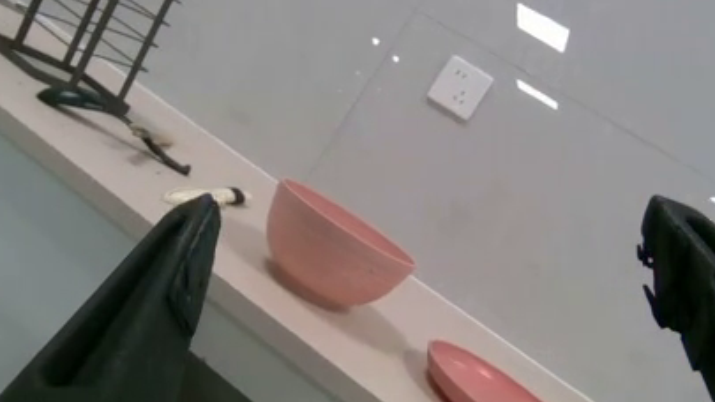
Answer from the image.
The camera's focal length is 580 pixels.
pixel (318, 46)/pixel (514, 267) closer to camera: Pixel (514, 267).
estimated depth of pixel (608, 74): 90.3 cm.
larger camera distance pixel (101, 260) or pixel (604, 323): Pixel (604, 323).
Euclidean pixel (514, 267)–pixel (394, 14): 49.0 cm.
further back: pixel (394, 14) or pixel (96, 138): Pixel (394, 14).
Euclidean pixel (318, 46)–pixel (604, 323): 69.3 cm.
